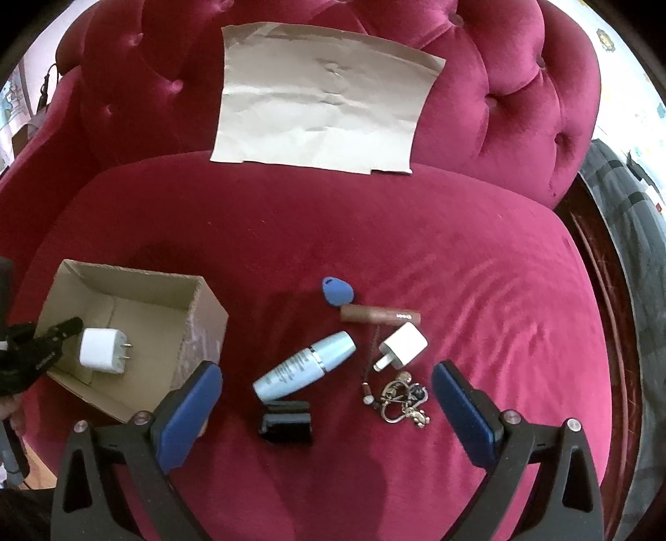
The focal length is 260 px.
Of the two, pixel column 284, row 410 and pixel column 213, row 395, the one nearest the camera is pixel column 213, row 395.
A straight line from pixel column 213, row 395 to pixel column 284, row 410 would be 8.7 cm long.
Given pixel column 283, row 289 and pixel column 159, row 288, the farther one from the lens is pixel column 283, row 289.
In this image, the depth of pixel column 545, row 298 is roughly 26.2 cm.
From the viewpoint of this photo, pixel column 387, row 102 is 30.4 cm away.
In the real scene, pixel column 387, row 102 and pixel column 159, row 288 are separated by 38.2 cm, point to point.
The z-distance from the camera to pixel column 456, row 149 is 34.9 cm.
